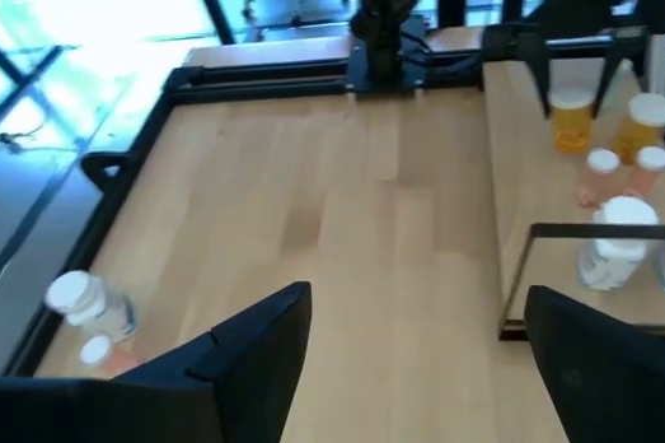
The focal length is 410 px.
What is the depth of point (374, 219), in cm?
51.3
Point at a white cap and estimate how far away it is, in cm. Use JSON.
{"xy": [654, 110], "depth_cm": 41.8}
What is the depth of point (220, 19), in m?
2.058
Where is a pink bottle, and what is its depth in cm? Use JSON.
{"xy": [603, 159], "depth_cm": 38.9}
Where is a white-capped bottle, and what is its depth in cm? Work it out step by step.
Pixel: (94, 307)
Edge pixels: (55, 280), (132, 335)
Span in pixels = sqrt((132 - 55)^2 + (335 - 280)^2) = 95 px
Actual span ≈ 9.4 cm
Distance from the camera = focal length * actual span / span in pixels = 410 * 9.4 / 95 = 40.6 cm
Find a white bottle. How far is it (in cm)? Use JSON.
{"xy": [609, 260], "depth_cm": 33.9}
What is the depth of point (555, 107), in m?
0.420
